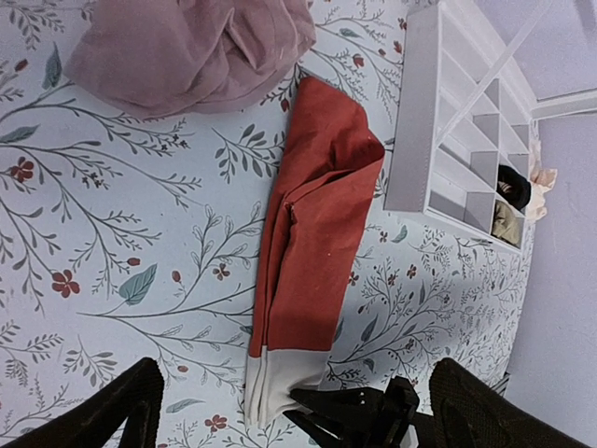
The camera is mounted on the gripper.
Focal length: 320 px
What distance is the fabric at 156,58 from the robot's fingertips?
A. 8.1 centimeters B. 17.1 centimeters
B
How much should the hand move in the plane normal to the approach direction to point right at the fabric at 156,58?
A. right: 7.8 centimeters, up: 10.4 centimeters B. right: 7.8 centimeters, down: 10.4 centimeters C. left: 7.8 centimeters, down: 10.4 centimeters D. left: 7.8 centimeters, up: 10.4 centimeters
D
